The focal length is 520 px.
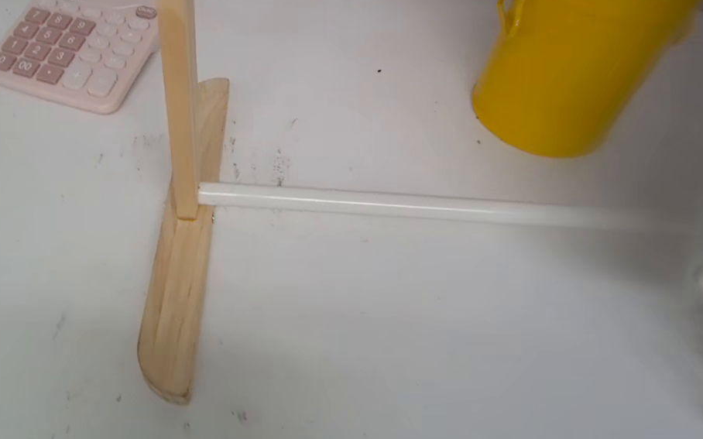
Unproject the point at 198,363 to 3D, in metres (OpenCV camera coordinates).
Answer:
(-0.080, 0.070, 0.263)

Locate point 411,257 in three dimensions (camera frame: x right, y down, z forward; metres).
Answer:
(0.031, 0.020, 0.328)

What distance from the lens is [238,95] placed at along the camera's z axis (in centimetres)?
38.5

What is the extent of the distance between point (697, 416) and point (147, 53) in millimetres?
379

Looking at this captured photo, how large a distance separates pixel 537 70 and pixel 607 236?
10.2 centimetres

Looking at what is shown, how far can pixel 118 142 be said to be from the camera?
1.104 feet

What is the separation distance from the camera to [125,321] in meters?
0.266

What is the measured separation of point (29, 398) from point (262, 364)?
119 mm

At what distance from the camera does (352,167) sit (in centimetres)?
36.3

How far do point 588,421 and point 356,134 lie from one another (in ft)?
0.665

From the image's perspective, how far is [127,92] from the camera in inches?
13.96

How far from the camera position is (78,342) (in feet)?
0.832

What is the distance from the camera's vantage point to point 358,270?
315mm

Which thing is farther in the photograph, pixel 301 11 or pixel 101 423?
pixel 301 11

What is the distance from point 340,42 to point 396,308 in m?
0.234

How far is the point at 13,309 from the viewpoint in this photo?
0.255m

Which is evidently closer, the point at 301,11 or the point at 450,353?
the point at 450,353

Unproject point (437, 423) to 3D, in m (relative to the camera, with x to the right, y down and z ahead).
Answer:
(0.036, 0.090, 0.271)

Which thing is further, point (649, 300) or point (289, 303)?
point (649, 300)

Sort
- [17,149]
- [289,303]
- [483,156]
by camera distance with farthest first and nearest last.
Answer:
[483,156] → [17,149] → [289,303]

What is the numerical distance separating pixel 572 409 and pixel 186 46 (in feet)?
0.796

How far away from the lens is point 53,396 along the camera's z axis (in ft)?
0.773

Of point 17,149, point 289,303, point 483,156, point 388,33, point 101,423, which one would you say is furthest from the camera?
point 388,33
